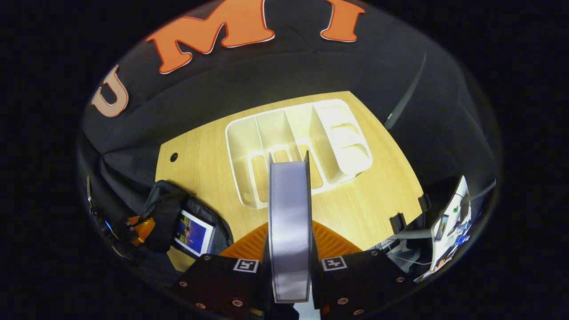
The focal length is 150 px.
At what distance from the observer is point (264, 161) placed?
0.487m

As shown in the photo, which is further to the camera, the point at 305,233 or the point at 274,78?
the point at 274,78

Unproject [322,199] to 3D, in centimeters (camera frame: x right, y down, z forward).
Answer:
(11.3, 12.5, 41.1)

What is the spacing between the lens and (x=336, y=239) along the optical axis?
9.8cm

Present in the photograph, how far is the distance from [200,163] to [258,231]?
1.685ft

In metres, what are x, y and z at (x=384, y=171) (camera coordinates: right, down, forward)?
(0.356, 0.033, 0.419)

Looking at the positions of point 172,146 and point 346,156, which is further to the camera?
point 172,146

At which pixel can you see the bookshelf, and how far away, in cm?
(302, 142), 50.4 cm

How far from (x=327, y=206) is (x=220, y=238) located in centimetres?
36.5

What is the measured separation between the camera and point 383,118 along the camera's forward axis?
0.800 metres

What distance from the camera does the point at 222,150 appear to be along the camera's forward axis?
52.5 cm

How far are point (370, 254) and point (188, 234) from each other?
0.516 metres

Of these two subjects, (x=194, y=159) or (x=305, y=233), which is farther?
(x=194, y=159)

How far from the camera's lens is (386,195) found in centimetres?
38.6

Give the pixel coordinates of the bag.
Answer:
(164, 208)

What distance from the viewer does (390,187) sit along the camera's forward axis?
1.291 ft

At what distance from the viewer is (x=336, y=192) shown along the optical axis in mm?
412

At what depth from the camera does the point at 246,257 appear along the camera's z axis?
0.077 meters

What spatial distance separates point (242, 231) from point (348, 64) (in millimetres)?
804
